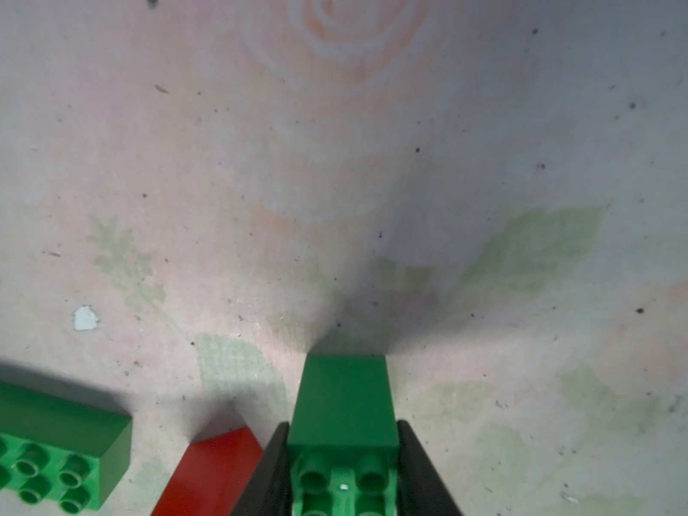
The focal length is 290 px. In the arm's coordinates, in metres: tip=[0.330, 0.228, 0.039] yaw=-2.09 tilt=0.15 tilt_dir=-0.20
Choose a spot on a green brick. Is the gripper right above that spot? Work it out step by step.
Green brick: at (13, 437)
Going straight down, the gripper lands at: (338, 432)
Offset right in the image ≈ -0.127 m
Offset up in the image ≈ -0.016 m
Image right, in the arm's axes = (cos(yaw), sin(yaw)) = (cos(-2.09), sin(-2.09)) = (-0.496, -0.868)
Image up, in the arm's axes = (-sin(yaw), cos(yaw)) = (0.868, -0.496)
Move = offset right × image right + offset up × image up = -0.127 × (-0.496, -0.868) + (-0.016) × (0.868, -0.496) = (0.049, 0.118) m
Target = tip + move = (0.330, 0.228) + (0.049, 0.118) = (0.379, 0.346) m
Distance to move = √(0.049² + 0.118²) = 0.128 m
Lined up (within 0.02 m)? 0.128 ≥ 0.02, so no
